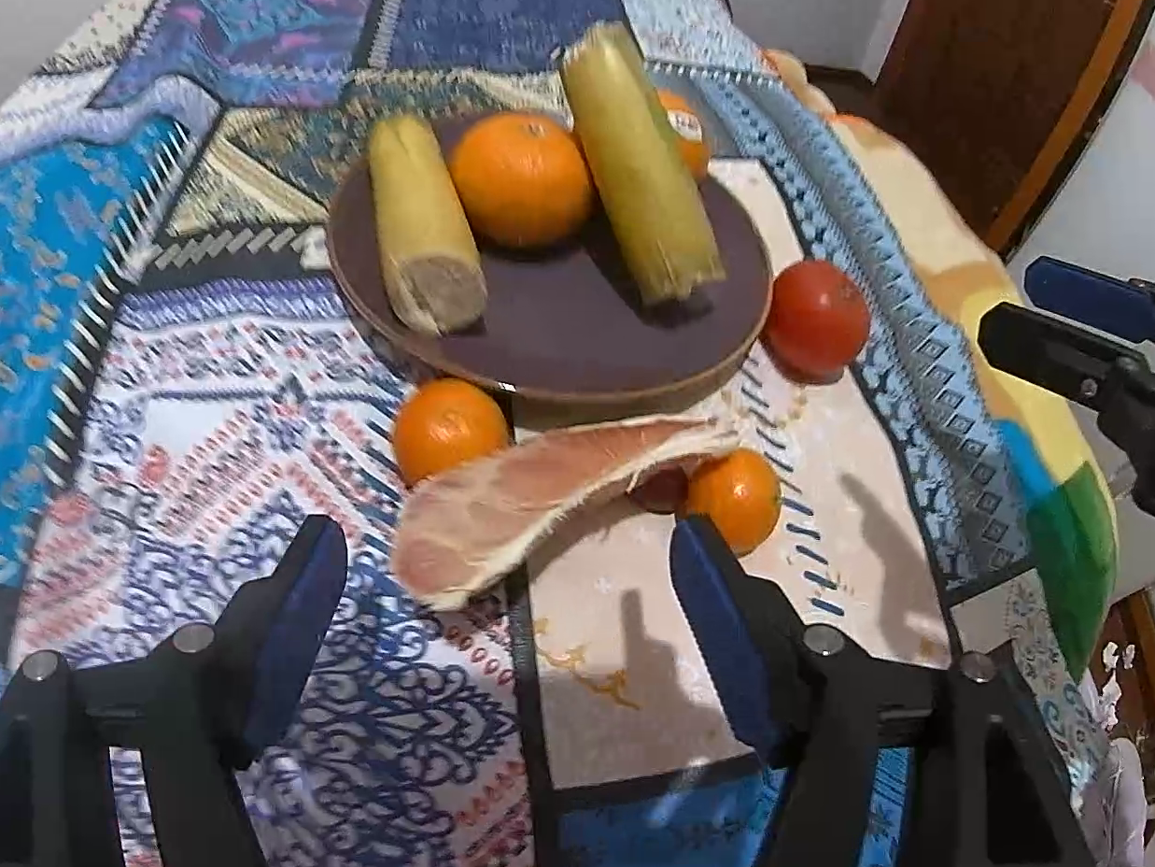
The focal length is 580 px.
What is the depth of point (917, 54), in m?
1.428
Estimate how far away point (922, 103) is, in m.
1.489
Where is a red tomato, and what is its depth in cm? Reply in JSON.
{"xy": [818, 323], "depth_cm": 20.8}
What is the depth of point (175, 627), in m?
0.141
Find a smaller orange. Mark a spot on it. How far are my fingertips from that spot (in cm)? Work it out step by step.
Where the fingertips would meet: at (510, 525), depth ≈ 13.1 cm
Smaller orange: at (450, 424), depth ≈ 17.0 cm
Forward = object depth - fingertip depth = 17.0 - 13.1 = 3.9 cm
Right of the fingertips ≈ -1.8 cm
Down from the fingertips ≈ -2.0 cm
Distance = √(forward² + right² + down²) = √(3.9² + (-1.8)² + (-2.0)²) = 4.7 cm
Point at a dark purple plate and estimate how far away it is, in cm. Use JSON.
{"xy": [564, 332], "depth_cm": 21.9}
